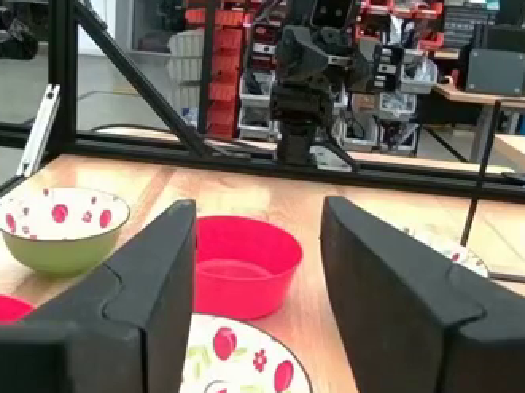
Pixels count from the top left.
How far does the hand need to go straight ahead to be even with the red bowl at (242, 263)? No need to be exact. 13 in
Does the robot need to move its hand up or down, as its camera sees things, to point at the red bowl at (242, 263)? down
